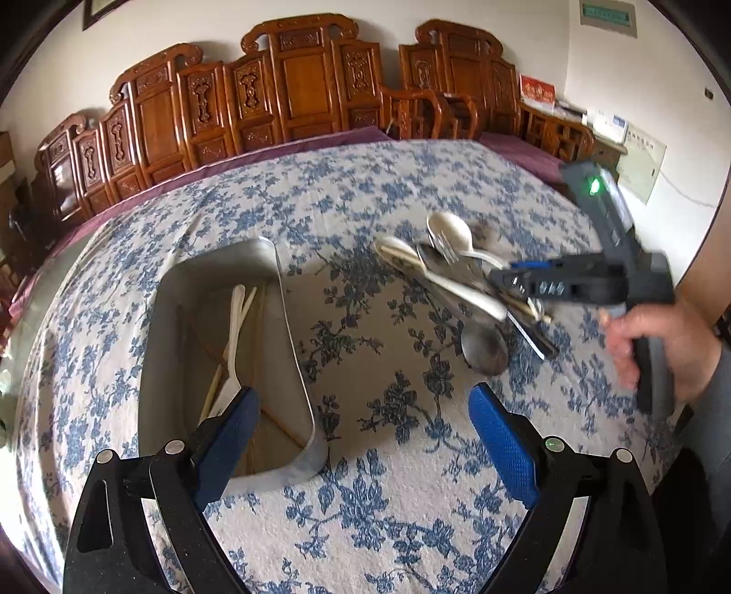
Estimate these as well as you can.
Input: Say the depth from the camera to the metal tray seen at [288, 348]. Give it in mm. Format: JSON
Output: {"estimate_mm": 228}
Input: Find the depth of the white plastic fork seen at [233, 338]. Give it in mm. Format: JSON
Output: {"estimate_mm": 218}
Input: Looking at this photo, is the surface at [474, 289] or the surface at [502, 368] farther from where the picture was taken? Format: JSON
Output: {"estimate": "surface at [474, 289]"}
